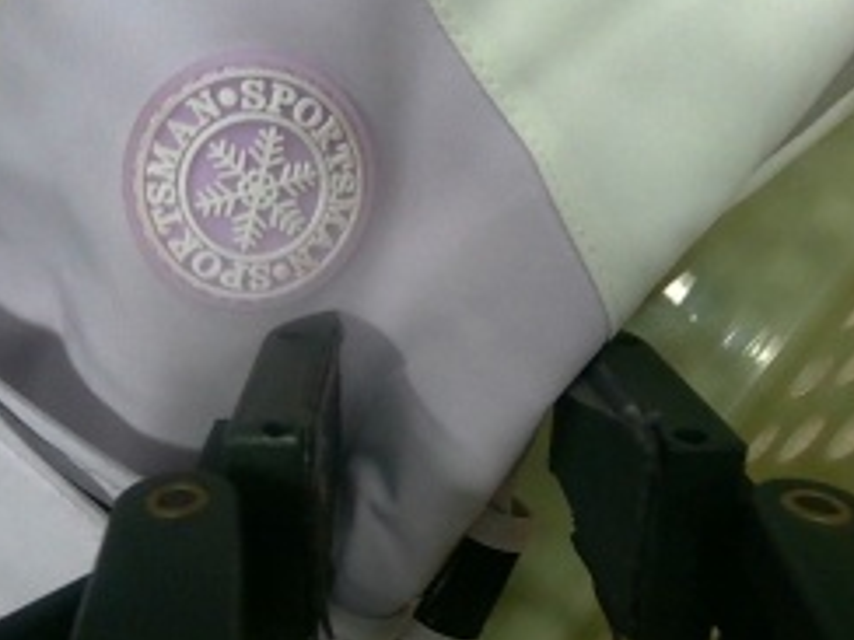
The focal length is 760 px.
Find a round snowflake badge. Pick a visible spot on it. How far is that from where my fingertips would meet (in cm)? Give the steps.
Where the fingertips would meet: pixel (433, 390), depth ~ 11.2 cm
Round snowflake badge: pixel (253, 183), depth ~ 8.8 cm
Ahead = object depth - fingertip depth = 8.8 - 11.2 = -2.4 cm
Right of the fingertips ~ -2.3 cm
Down from the fingertips ~ -2.5 cm
Total distance = sqrt(ahead**2 + right**2 + down**2) = sqrt((-2.4)**2 + (-2.3)**2 + (-2.5)**2) = 4.2 cm
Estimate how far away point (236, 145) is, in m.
0.087
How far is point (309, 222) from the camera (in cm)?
9.0
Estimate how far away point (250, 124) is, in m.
0.087
